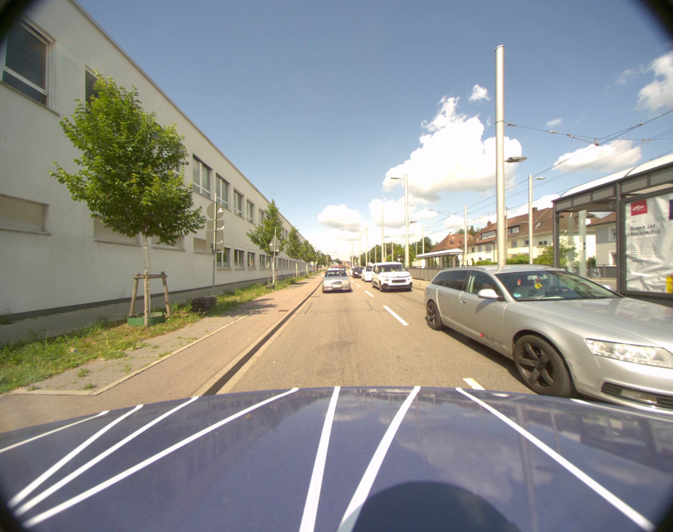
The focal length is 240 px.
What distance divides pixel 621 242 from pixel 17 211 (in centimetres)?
1421

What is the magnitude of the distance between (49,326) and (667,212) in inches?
538

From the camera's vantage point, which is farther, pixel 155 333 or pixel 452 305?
pixel 155 333

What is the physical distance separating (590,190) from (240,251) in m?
21.2

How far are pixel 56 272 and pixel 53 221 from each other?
1496mm

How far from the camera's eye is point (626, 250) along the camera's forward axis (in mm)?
4553

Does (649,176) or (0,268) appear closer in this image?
(649,176)

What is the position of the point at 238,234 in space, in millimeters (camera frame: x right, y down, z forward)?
(-8623, -2981, 20458)

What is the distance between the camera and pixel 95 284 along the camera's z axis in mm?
8222

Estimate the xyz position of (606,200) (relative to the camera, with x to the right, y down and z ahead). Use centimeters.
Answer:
(555, -140, 488)

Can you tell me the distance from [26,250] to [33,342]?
12.7 feet

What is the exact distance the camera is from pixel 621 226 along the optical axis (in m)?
4.64

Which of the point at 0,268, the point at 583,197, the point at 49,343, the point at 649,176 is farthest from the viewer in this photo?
the point at 0,268

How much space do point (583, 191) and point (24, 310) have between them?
1470 cm

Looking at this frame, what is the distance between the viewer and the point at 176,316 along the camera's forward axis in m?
7.50

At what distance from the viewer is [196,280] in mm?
14229

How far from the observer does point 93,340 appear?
15.7ft

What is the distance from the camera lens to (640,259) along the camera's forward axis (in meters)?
4.35

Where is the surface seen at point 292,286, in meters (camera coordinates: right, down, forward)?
(-3.56, 1.41, 18.72)

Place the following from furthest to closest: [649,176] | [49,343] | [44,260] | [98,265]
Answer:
[98,265] > [44,260] > [49,343] > [649,176]

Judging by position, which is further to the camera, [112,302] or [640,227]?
[112,302]

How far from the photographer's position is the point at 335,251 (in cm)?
6368

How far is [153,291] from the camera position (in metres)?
10.8
